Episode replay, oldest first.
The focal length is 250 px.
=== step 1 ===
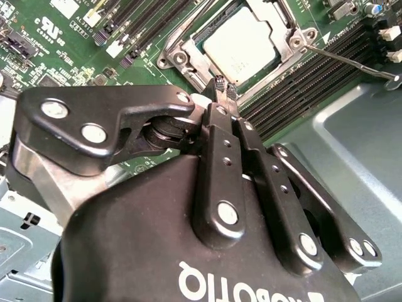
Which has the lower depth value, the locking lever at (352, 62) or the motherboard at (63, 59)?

Measured from the camera, the closer of the locking lever at (352, 62) and the motherboard at (63, 59) is the locking lever.

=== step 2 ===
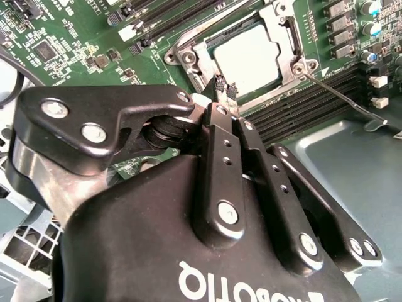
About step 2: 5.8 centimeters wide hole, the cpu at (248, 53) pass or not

yep

